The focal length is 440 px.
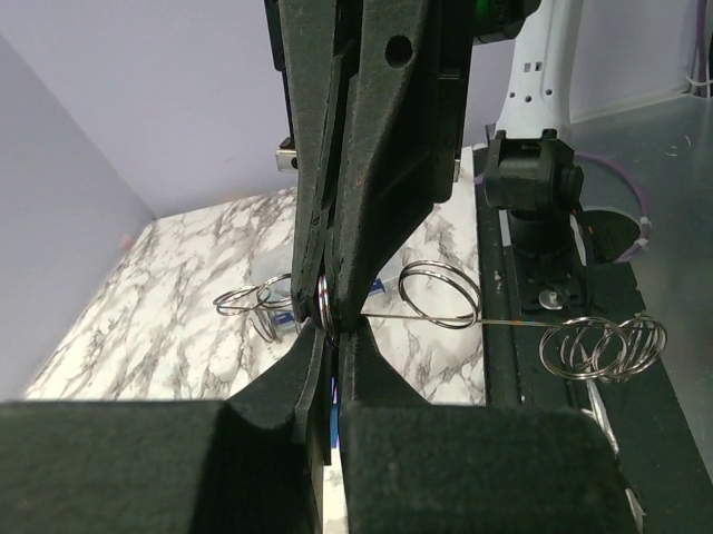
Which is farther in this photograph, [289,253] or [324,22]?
[289,253]

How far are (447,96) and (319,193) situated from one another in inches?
2.65

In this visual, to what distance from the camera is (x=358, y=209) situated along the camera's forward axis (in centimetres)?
12.6

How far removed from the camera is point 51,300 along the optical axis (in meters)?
0.756

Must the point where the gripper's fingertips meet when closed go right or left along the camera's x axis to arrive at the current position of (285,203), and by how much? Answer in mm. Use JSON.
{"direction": "left", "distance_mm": 132}

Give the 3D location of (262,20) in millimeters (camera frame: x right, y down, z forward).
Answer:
(-151, -390, 669)

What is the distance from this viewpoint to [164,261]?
32.27 inches

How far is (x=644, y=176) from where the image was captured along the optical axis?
54.1cm

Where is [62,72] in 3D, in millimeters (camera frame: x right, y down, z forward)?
(-532, -357, 771)

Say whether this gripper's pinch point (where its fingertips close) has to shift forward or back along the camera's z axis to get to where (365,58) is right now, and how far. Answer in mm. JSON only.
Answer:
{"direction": "back", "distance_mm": 22}

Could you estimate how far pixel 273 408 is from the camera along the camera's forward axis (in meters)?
0.072

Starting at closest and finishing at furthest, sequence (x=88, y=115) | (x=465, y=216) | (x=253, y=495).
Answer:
(x=253, y=495) < (x=465, y=216) < (x=88, y=115)

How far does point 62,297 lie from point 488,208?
74.3 centimetres

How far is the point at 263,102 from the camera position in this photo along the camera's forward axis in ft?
2.511

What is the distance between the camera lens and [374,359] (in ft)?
0.334

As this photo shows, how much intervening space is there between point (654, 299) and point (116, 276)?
871mm

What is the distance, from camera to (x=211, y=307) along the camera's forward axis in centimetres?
66.4

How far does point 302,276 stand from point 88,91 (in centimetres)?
89.1

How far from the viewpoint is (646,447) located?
33.8 centimetres

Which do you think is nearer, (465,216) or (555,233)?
(555,233)

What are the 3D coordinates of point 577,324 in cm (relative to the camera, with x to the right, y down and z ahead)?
(21.2, 5.1, 42.4)

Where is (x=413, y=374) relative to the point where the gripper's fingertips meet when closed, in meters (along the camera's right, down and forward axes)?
(0.063, 0.088, 0.310)

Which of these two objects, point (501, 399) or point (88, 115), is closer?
point (501, 399)

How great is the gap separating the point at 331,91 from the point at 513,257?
1.447ft

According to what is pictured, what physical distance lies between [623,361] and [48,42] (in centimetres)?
96.5

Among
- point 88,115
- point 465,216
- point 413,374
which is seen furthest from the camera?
point 88,115

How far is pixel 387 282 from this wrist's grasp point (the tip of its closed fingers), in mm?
377
